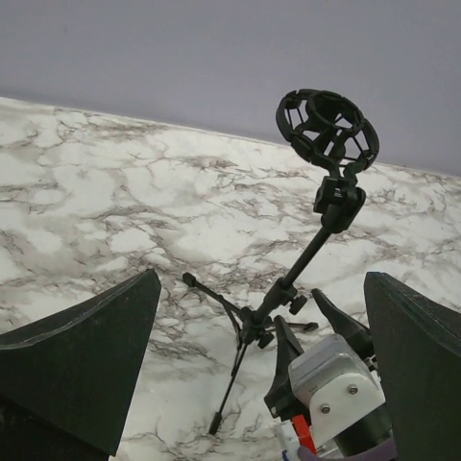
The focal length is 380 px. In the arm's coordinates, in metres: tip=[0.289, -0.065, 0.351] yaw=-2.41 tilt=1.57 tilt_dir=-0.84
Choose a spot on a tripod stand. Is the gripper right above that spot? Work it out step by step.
Tripod stand: pixel (333, 202)
Going straight down, the gripper lands at: (156, 444)
Error right in the image ≈ 0.064 m
Error up in the image ≈ 0.106 m
Image right, in the arm's axes = (cos(yaw), sin(yaw)) = (cos(-2.41), sin(-2.41)) = (-0.744, -0.668)
Image up, in the arm's axes = (-sin(yaw), cos(yaw)) = (0.668, -0.744)
Move = error right × image right + error up × image up = 0.064 × (-0.744, -0.668) + 0.106 × (0.668, -0.744) = (0.023, -0.122) m
Goal = tip + move = (0.289, -0.065) + (0.023, -0.122) = (0.312, -0.187) m
Length of the move = √(0.023² + (-0.122)²) = 0.124 m
Lined up (within 0.02 m)? 0.124 ≥ 0.02, so no
